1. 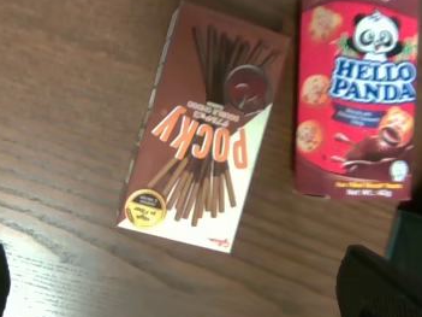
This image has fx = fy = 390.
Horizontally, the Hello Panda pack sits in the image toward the right.
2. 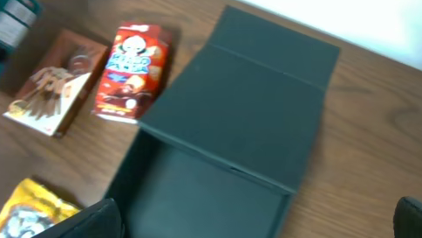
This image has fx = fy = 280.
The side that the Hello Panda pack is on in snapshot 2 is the left.
